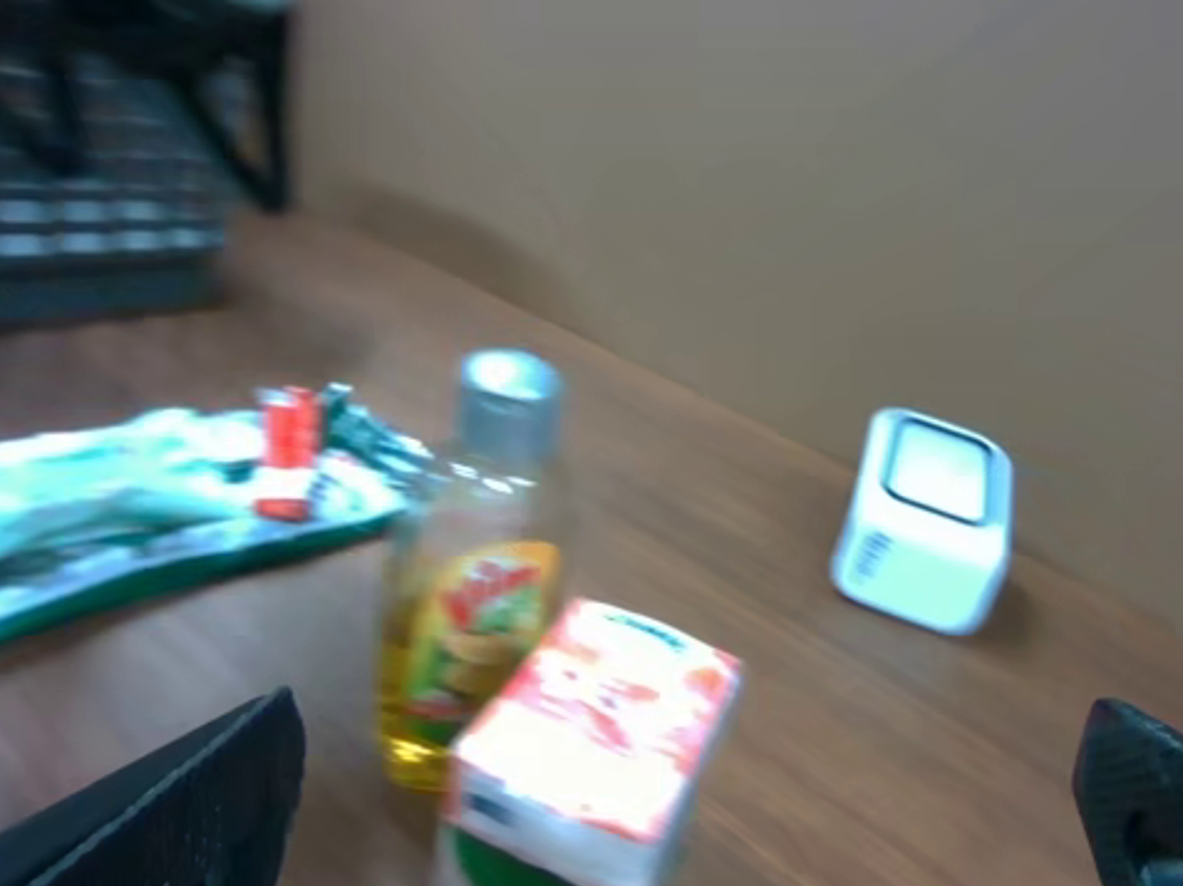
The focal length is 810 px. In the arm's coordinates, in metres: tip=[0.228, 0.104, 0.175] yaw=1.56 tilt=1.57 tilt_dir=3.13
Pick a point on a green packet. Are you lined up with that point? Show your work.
Green packet: pixel (73, 522)
Where the gripper would land if lowered straight down: below the picture
Offset right in the picture ≈ -0.220 m
Offset up in the picture ≈ 0.208 m
Picture right, in the arm's axes = (cos(yaw), sin(yaw)) = (cos(1.56), sin(1.56)) = (0.011, 1.000)
Picture up, in the arm's axes = (-sin(yaw), cos(yaw)) = (-1.000, 0.011)
Move = offset right × picture right + offset up × picture up = -0.220 × (0.011, 1.000) + 0.208 × (-1.000, 0.011) = (-0.210, -0.218) m
Goal = tip + move = (0.228, 0.104) + (-0.210, -0.218) = (0.018, -0.114) m
Length of the move = √((-0.210)² + (-0.218)²) = 0.303 m
Lined up (within 0.02 m)? 0.303 ≥ 0.02, so no
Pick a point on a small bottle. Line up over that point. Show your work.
Small bottle: pixel (477, 572)
Where the gripper would land if lowered straight down: below the picture
Offset right in the picture ≈ -0.048 m
Offset up in the picture ≈ 0.143 m
Picture right, in the arm's axes = (cos(yaw), sin(yaw)) = (cos(1.56), sin(1.56)) = (0.011, 1.000)
Picture up, in the arm's axes = (-sin(yaw), cos(yaw)) = (-1.000, 0.011)
Move = offset right × picture right + offset up × picture up = -0.048 × (0.011, 1.000) + 0.143 × (-1.000, 0.011) = (-0.144, -0.046) m
Goal = tip + move = (0.228, 0.104) + (-0.144, -0.046) = (0.084, 0.058) m
Length of the move = √((-0.144)² + (-0.046)²) = 0.151 m
Lined up already (within 0.02 m)? 0.151 ≥ 0.02, so no
